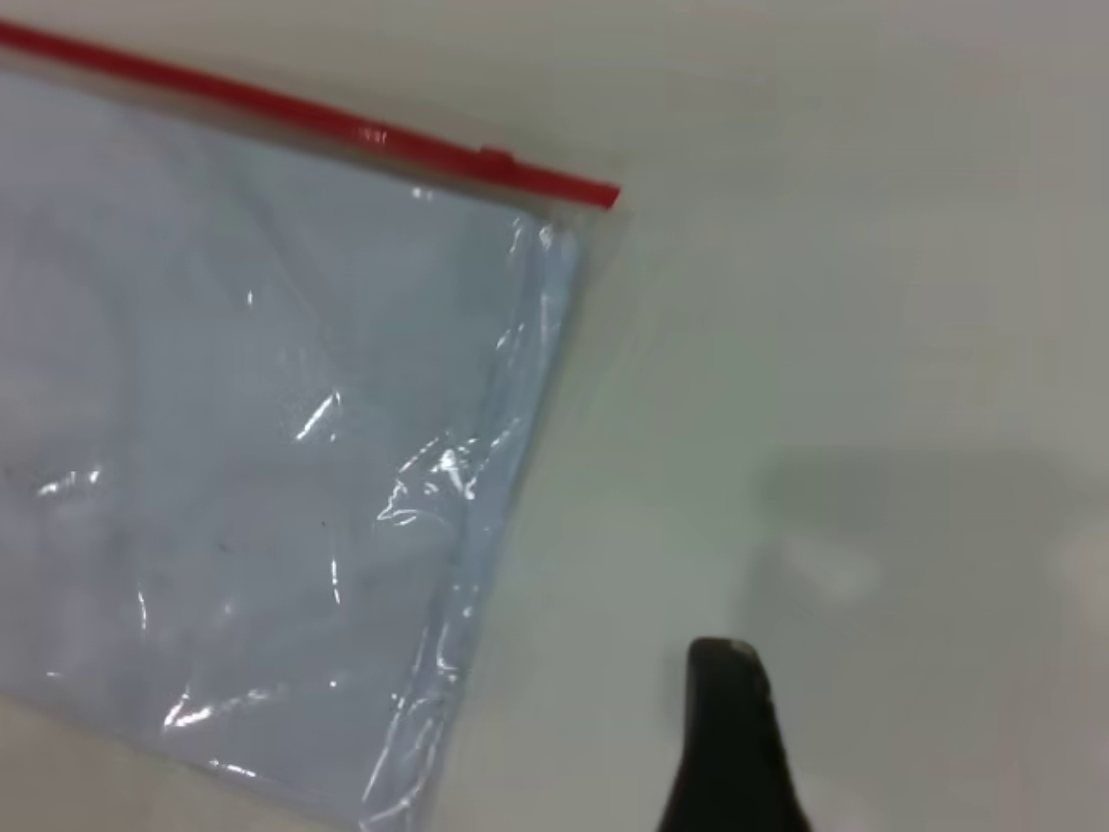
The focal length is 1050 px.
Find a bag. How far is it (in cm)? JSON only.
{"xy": [260, 435], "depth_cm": 37.3}
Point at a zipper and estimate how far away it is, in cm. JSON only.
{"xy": [295, 113], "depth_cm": 38.5}
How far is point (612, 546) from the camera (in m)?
0.350
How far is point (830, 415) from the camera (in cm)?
34.4
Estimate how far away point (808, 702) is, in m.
0.335
